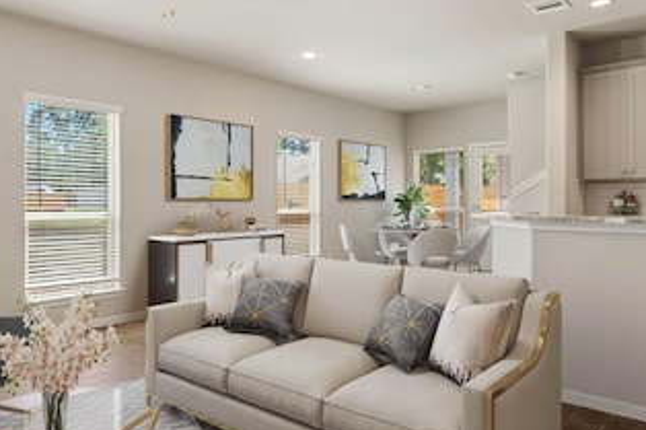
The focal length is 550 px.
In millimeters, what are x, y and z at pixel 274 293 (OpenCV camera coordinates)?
(-289, 440, 3084)

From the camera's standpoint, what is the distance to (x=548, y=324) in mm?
2400

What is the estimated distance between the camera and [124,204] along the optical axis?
524cm

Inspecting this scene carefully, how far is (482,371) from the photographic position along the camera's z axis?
7.41ft

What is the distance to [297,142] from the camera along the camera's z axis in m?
7.54

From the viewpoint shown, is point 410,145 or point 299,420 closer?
point 299,420

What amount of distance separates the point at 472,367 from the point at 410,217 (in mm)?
6676

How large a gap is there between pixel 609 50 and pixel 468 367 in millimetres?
4348

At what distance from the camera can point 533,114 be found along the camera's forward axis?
21.0ft

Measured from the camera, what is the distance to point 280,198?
736 cm

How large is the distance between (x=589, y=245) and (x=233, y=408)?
2.27 meters

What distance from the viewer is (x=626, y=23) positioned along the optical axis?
487cm

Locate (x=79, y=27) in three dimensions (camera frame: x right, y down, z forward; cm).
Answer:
(-220, -168, 468)

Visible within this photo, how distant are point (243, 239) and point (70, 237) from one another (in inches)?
71.9

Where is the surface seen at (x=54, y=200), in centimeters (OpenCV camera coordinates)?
(-244, -13, 473)

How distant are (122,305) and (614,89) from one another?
16.5 ft

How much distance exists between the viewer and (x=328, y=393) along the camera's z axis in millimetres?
2327

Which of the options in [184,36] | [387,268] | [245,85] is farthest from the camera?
[245,85]

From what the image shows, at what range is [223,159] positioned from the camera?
6.24m

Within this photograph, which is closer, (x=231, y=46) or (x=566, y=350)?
(x=566, y=350)

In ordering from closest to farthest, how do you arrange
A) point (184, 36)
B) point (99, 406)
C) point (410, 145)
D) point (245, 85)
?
point (99, 406), point (184, 36), point (245, 85), point (410, 145)

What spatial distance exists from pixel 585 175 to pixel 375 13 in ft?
8.34

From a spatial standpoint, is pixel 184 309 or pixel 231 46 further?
pixel 231 46
